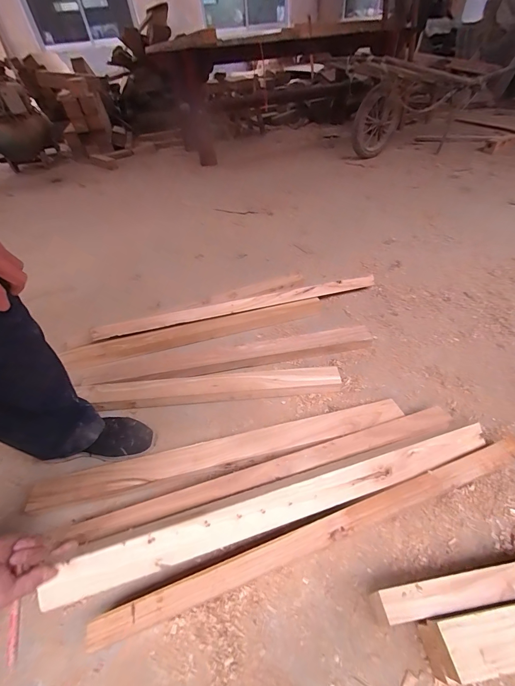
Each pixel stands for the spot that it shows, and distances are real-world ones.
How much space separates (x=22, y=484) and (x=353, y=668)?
0.731 metres

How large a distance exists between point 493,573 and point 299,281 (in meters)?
0.906

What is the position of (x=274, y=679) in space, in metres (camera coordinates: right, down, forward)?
(0.025, 0.504, 0.438)

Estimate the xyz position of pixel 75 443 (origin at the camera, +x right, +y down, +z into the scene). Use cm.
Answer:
(-40.2, 22.1, 64.8)

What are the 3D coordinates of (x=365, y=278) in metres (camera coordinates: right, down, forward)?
(0.383, -0.231, 1.044)

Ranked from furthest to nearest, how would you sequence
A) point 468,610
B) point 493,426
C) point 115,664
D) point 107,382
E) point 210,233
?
1. point 210,233
2. point 107,382
3. point 493,426
4. point 115,664
5. point 468,610

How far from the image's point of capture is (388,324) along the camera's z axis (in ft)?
3.113

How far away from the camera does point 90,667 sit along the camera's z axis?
46.0 cm

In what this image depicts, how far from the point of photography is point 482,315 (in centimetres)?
95.1

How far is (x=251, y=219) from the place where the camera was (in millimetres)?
1729

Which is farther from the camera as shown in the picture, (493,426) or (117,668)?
(493,426)

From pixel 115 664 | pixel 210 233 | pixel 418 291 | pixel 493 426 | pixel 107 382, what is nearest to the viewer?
pixel 115 664

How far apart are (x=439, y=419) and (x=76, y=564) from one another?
71.8 cm

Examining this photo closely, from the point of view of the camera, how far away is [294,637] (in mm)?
467

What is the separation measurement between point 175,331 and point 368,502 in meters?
0.696

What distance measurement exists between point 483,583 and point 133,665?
554mm

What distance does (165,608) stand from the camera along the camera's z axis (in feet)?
1.514

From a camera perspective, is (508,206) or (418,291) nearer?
(418,291)

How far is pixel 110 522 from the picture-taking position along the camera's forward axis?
55.3 cm

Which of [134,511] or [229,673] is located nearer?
[229,673]

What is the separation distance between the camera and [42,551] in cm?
47.4

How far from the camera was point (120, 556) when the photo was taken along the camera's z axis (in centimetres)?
45.9

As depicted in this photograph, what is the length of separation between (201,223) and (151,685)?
190.8 cm
